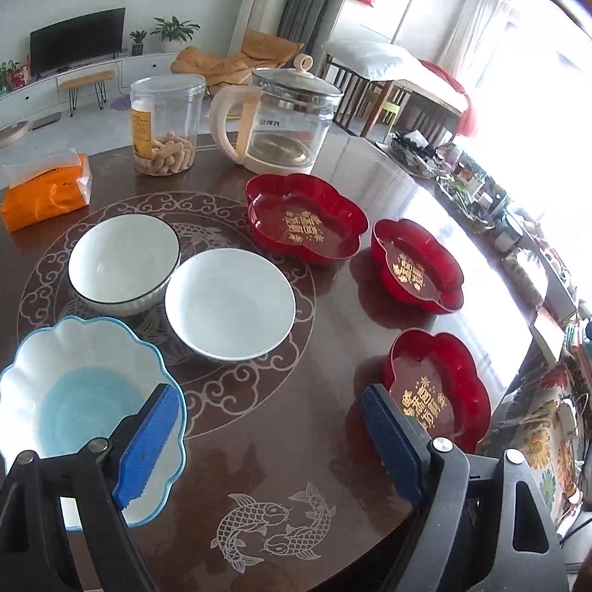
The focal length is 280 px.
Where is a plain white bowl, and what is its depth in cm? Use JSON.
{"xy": [230, 305], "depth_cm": 27.3}
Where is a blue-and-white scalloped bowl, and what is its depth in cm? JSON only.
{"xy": [76, 377], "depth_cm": 21.1}
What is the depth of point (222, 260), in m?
0.27
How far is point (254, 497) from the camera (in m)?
0.21
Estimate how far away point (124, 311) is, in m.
0.22
